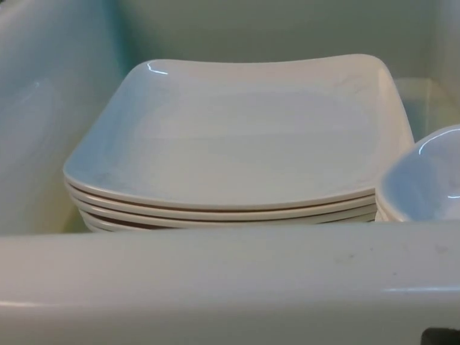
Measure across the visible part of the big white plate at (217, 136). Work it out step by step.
Physical span ≈ 23.0 cm
Edge pixels: (84, 138), (409, 129)
Apparent span = √((409 − 84)² + (138 − 129)²) = 325 px
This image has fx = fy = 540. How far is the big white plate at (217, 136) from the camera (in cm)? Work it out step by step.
Distance from the camera = focal length × physical span / apparent span = 540 × 23.0 / 325 = 38.2 cm
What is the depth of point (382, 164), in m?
0.355
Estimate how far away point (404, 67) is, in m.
0.567
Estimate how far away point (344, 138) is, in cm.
39.5
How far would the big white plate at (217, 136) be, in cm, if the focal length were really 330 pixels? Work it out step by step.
Distance from the camera = focal length × physical span / apparent span = 330 × 23.0 / 325 = 23.4 cm
